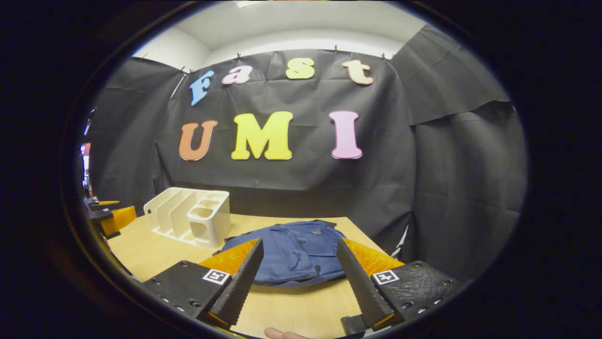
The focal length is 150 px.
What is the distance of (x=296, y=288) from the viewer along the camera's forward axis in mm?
294

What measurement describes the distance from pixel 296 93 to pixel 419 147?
0.79m

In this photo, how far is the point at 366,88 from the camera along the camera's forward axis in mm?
712

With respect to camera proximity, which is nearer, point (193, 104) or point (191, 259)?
point (191, 259)

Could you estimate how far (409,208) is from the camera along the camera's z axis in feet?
2.27

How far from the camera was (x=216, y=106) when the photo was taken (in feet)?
2.71

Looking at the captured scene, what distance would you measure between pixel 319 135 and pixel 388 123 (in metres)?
0.42

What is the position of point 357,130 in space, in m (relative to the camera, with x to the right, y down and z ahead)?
(0.309, -0.314, 0.716)

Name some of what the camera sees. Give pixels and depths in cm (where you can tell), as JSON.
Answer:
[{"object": "bookshelf", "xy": [190, 216], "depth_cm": 38.0}, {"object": "schoolbag", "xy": [296, 251]}]

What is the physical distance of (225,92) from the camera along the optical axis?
2.665 feet

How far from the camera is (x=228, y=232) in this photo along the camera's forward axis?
22.44 inches

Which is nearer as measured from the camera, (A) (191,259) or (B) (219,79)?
(A) (191,259)

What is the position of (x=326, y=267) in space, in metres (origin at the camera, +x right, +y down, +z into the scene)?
(0.063, 0.211, 0.290)

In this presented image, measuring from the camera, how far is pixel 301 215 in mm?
838

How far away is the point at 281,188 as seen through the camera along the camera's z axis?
79.2cm

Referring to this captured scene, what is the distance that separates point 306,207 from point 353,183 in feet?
0.96

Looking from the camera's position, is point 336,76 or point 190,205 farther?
point 336,76

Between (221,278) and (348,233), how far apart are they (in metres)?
0.67
